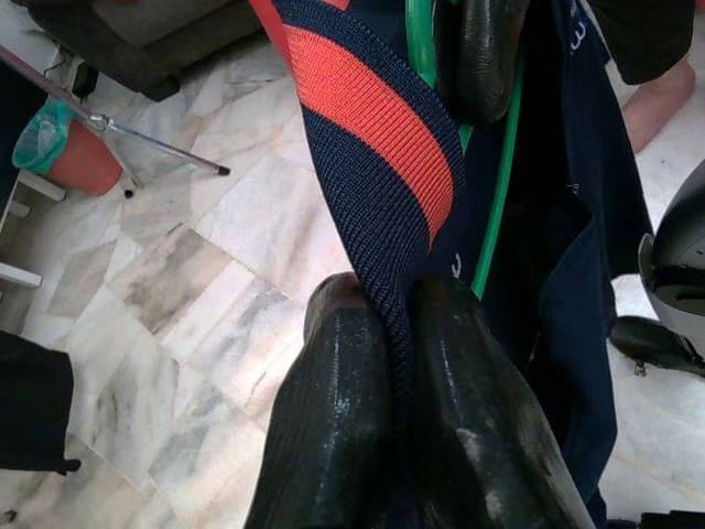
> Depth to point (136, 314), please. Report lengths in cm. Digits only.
124.7
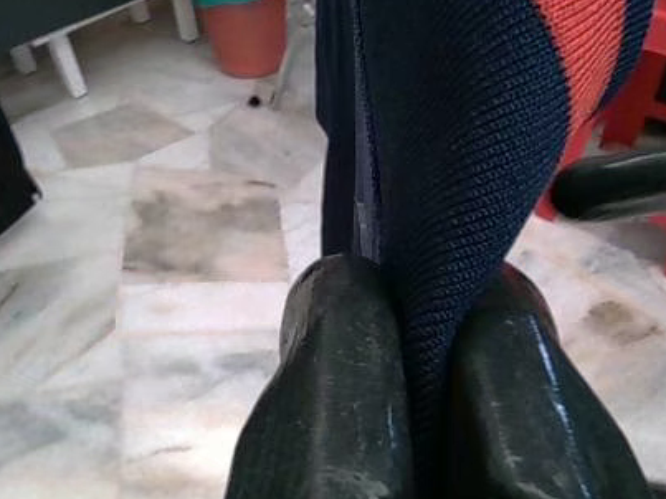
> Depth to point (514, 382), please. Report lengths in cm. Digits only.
6.1
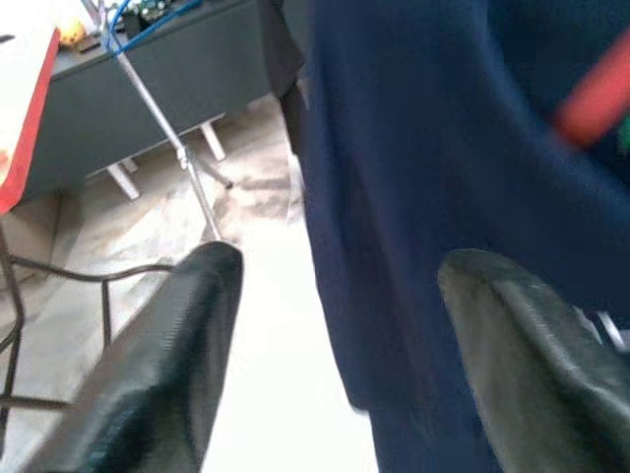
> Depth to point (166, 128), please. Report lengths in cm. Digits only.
96.9
